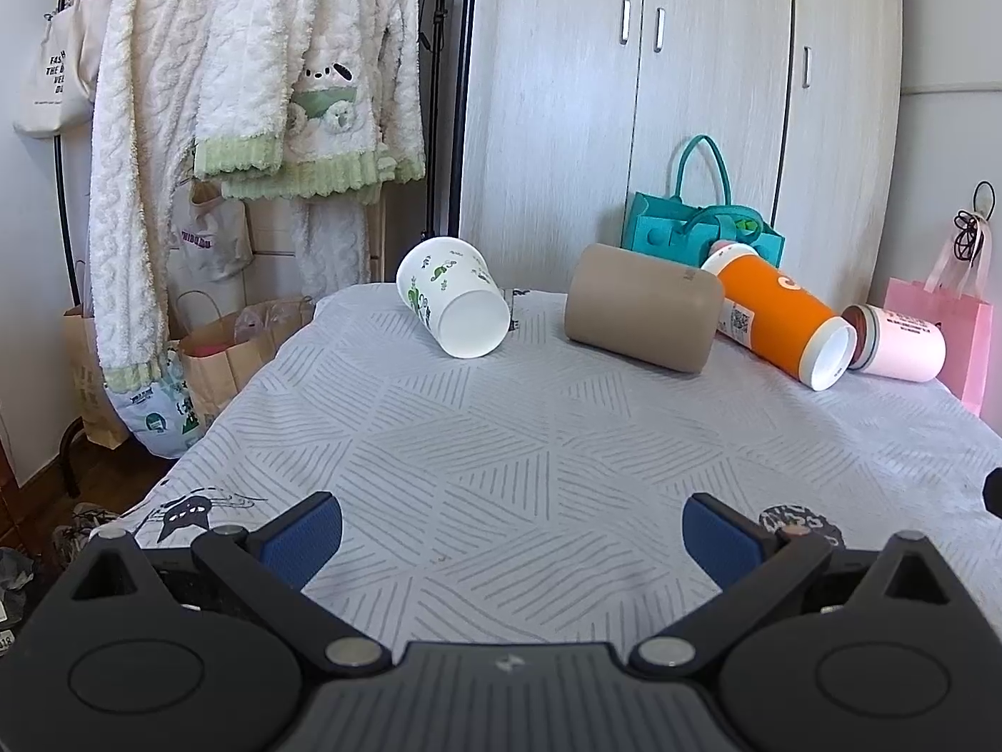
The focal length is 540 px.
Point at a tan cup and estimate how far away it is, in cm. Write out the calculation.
Position in the image: (643, 307)
Edges: (569, 286), (715, 328)
Size in pixels = √((715 - 569)² + (328 - 286)²) = 152 px
True size ≈ 10.7 cm
Depth = focal length · true size / size in pixels = 540 · 10.7 / 152 = 38.0 cm
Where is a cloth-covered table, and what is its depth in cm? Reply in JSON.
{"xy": [501, 447], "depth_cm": 27.6}
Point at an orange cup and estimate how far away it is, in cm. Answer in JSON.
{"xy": [779, 318], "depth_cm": 38.5}
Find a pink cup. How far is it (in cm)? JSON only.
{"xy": [900, 343], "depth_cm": 38.9}
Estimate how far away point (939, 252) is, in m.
0.883
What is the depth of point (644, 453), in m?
0.282
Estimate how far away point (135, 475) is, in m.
1.115
